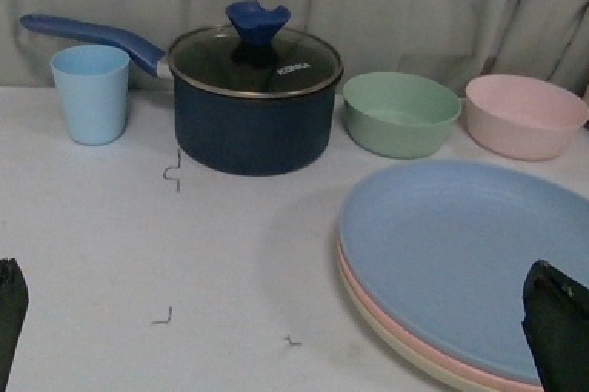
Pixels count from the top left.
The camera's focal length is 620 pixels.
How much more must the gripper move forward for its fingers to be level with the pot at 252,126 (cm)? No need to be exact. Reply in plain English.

In the pointing direction, the distance still to close between the jaws and the pot at 252,126 is 40 centimetres.

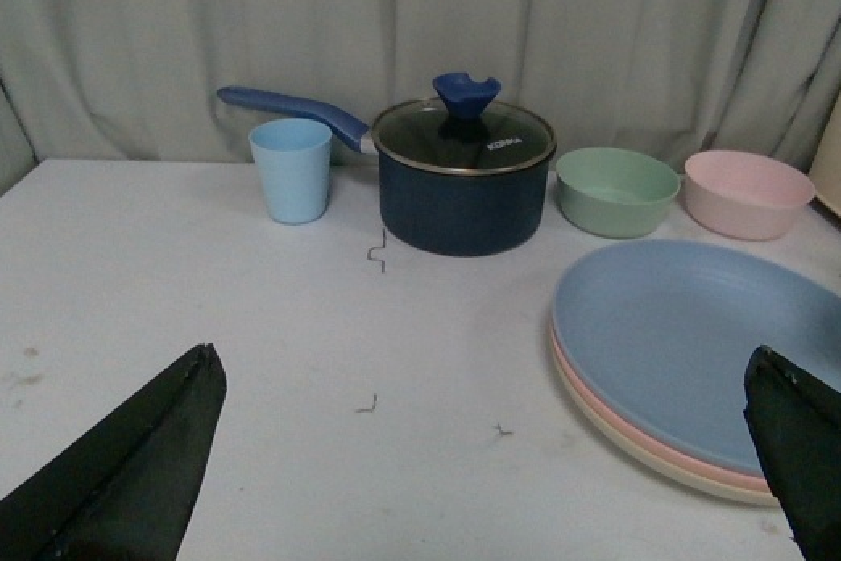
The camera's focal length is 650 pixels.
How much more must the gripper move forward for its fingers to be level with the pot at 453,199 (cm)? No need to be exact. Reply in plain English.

In the pointing direction, the distance still to close between the jaws and the pot at 453,199 is 40 centimetres.

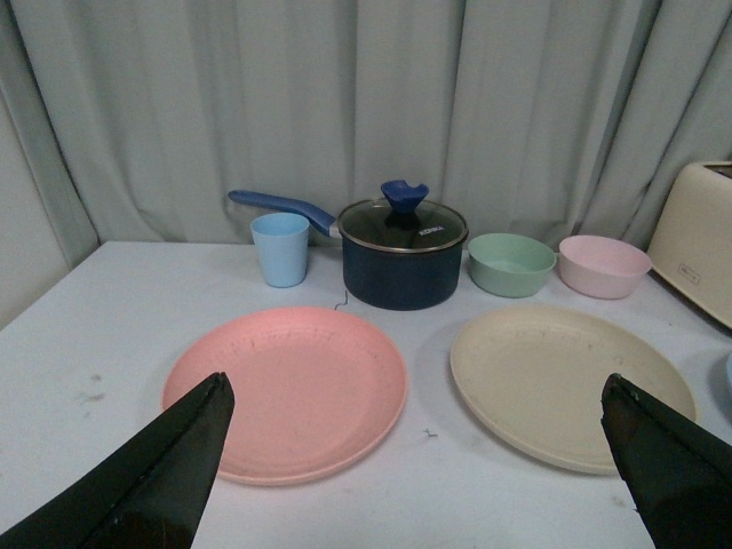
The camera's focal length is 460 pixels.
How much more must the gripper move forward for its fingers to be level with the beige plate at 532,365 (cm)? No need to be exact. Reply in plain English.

In the pointing direction, the distance still to close between the jaws and the beige plate at 532,365 is 30 centimetres.

